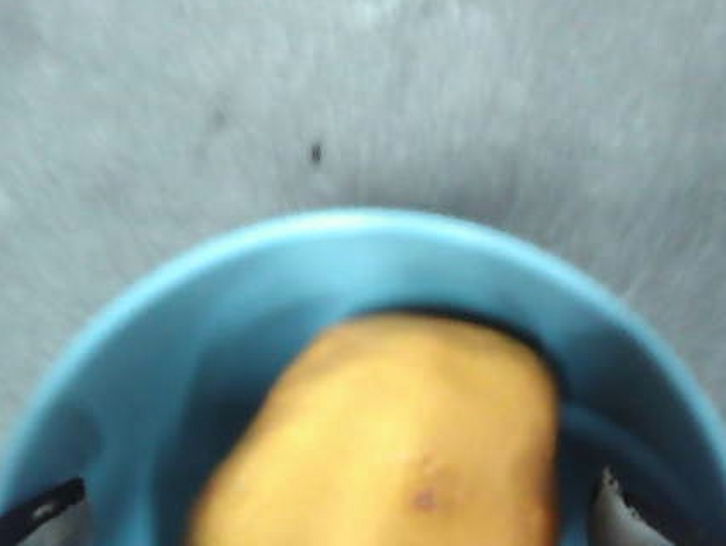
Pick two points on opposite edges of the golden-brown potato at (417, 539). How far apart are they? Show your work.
Actual size ≈ 6.1 cm
Edge pixels: (186, 539), (556, 539)
Size in pixels = 556 - 186 = 370 px
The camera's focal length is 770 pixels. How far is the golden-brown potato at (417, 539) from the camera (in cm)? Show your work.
Depth = focal length · actual size / size in pixels = 770 · 6.1 / 370 = 12.7 cm
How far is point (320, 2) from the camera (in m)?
0.186
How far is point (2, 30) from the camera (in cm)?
18.7
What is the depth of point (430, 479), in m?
0.119
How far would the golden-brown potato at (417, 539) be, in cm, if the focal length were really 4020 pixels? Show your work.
Depth = focal length · actual size / size in pixels = 4020 · 6.1 / 370 = 66.3 cm
